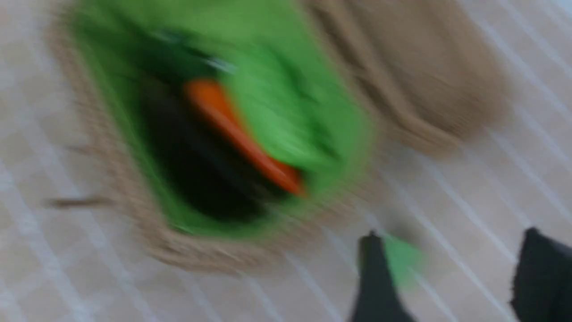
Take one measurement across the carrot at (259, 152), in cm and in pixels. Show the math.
True size ≈ 13.2 cm
Endpoints: (194, 80), (298, 194)
Apparent size = √((298 − 194)² + (194 − 80)²) = 154 px
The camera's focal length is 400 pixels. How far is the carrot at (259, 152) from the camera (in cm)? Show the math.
Depth = focal length × true size / apparent size = 400 × 13.2 / 154 = 34.3 cm
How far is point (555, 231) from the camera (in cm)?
37.0
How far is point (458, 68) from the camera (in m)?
0.362
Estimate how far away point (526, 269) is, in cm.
10.3
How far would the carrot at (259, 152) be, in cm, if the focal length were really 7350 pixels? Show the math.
Depth = focal length × true size / apparent size = 7350 × 13.2 / 154 = 630.0 cm
